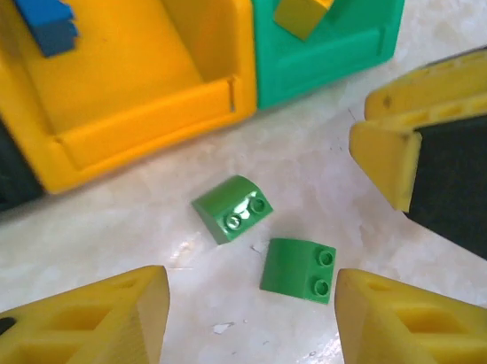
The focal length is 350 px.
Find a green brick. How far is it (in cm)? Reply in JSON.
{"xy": [234, 205], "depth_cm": 19.2}
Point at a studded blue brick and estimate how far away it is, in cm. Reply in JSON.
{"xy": [49, 17], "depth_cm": 18.7}
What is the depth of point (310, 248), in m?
0.198
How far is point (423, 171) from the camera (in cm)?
12.1
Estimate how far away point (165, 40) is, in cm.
23.9
